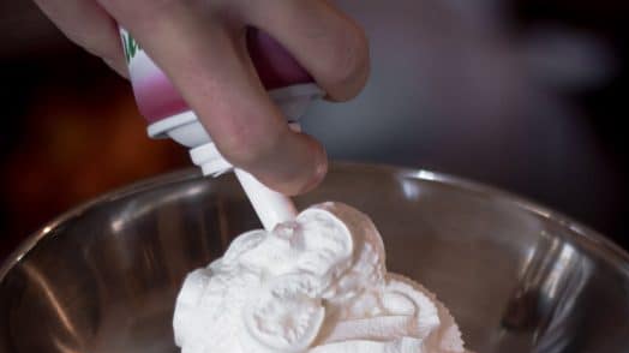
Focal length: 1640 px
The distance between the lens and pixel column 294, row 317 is 54.9 cm.
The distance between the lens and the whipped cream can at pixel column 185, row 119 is 50.7 cm.
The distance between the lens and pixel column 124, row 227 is 62.1 cm.
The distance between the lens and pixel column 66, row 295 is 59.7 cm.
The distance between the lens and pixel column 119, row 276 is 61.7 cm.
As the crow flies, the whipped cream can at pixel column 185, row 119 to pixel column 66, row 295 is 11.6 cm.
